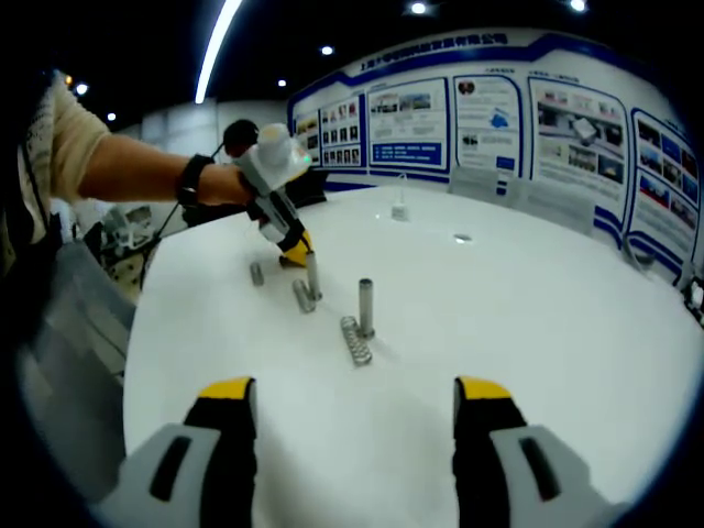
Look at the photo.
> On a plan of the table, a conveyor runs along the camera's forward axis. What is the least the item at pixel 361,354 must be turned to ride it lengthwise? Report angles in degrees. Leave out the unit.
16
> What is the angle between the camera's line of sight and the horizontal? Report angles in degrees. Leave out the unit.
26
